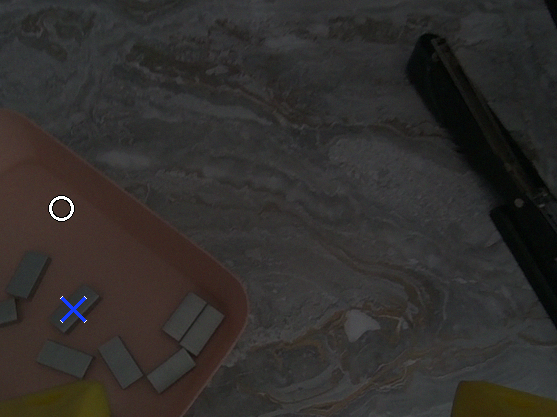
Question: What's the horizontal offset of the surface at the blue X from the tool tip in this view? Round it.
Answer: Left: 11 cm.

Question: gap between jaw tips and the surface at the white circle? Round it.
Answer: 21 cm.

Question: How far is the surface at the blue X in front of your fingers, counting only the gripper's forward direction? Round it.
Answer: 11 cm.

